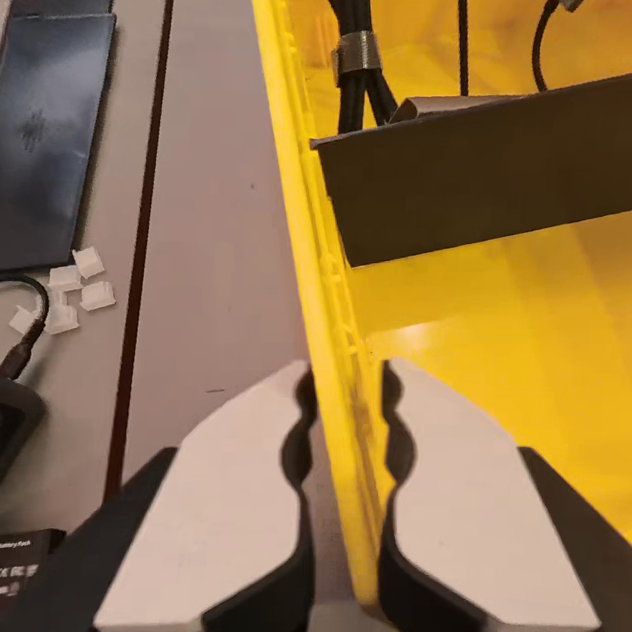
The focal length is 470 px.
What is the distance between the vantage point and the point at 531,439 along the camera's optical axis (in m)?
0.179

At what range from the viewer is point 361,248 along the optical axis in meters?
0.214

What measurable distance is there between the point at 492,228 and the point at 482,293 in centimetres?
2.9

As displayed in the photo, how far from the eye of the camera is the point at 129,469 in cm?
20.2

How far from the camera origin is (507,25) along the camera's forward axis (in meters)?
0.283

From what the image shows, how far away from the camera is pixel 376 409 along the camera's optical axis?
6.98 inches

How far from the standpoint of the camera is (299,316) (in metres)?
0.227

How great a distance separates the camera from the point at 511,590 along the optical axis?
0.191ft

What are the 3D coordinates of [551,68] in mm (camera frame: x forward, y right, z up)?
(266, 125, 125)

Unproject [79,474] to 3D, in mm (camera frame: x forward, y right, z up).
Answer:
(217, -111, -76)

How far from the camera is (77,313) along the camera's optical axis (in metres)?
0.257

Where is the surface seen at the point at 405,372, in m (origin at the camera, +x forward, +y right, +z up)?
(0.115, 0.023, -0.015)

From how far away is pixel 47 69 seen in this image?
1.111 feet
